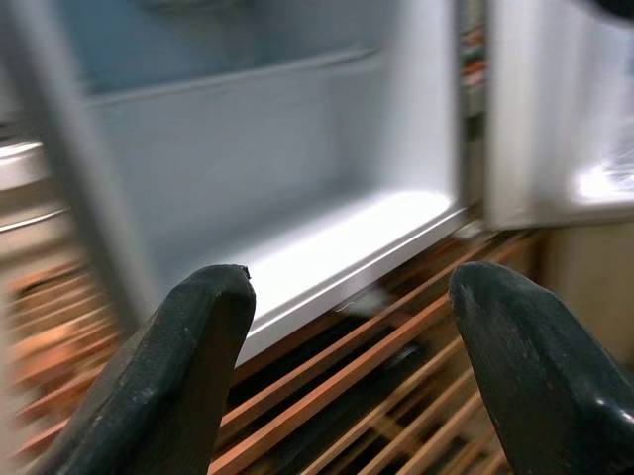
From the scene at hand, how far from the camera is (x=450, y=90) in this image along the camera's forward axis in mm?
433

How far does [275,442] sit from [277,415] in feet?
0.077

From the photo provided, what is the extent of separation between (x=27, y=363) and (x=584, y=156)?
0.582m

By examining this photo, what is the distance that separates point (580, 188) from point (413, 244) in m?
0.172

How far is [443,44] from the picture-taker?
41.7 centimetres

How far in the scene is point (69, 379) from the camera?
14.93 inches

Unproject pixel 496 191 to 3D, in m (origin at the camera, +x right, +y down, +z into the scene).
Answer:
(0.197, -0.053, 0.443)

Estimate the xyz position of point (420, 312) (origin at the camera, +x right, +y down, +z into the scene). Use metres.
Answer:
(0.099, 0.071, 0.389)

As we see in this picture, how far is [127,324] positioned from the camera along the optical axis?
26.9 centimetres

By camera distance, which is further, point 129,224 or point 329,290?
point 329,290

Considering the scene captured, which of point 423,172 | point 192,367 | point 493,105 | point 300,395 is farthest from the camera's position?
point 423,172

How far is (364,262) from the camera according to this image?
16.07 inches

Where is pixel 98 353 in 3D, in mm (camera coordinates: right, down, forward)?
(-218, 114, 401)

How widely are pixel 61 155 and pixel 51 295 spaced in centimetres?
41.5

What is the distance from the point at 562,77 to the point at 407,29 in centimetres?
16.7

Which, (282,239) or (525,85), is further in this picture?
(282,239)

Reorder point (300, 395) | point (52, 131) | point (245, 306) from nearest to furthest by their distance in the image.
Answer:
point (245, 306)
point (52, 131)
point (300, 395)

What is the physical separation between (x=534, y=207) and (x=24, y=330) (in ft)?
1.928

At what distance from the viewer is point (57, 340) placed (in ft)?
1.396

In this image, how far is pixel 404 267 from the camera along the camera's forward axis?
45.7 cm

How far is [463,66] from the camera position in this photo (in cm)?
41.5

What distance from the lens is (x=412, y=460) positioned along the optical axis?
36.2 centimetres

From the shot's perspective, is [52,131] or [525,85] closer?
[52,131]
